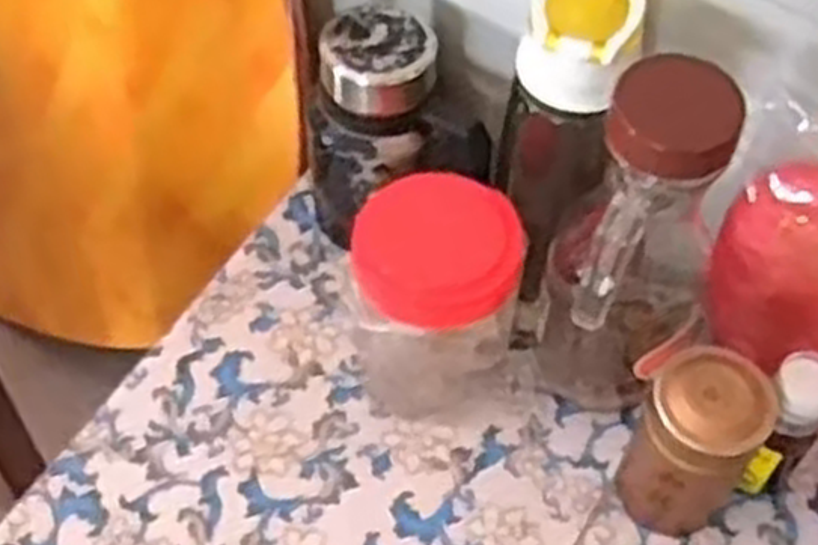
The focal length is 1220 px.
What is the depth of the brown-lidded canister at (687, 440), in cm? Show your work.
Opposite edges: (738, 354), (650, 530)
Physical span ≈ 11.1 cm
Apparent span = √((738 - 650)² + (530 - 354)²) = 197 px
Distance = focal length · physical span / apparent span = 1220 · 11.1 / 197 = 68.7 cm
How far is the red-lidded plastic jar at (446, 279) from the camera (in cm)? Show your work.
Opposite edges: (435, 171), (435, 415)
Physical span ≈ 14.6 cm
Apparent span = 415 - 171 = 244 px
Distance = focal length · physical span / apparent span = 1220 · 14.6 / 244 = 73.0 cm
